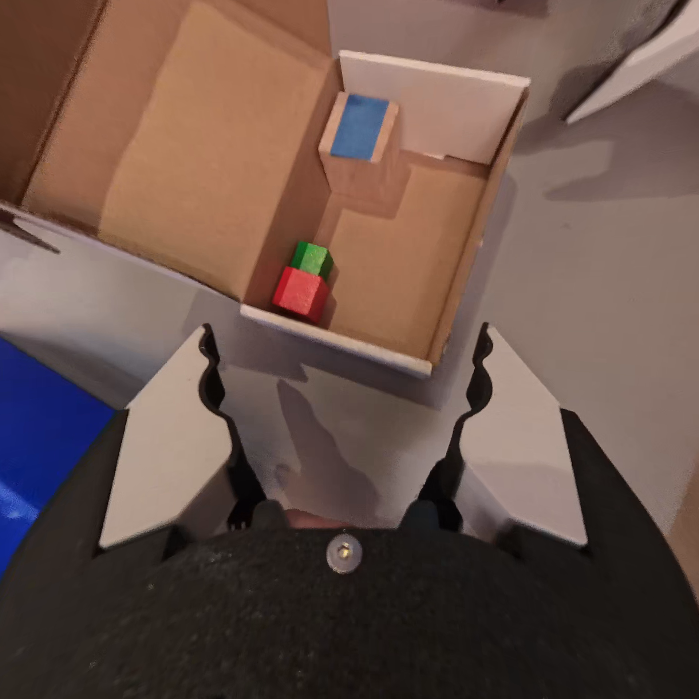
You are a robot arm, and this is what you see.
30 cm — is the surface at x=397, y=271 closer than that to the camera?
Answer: Yep
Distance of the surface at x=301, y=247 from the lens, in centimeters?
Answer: 18.7 cm
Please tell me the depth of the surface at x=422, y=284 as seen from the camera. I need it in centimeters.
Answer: 19.5 cm
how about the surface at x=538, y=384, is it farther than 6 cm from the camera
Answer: Yep
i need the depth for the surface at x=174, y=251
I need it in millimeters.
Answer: 148 mm
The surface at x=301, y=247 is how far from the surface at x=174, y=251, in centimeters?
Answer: 7.1 cm
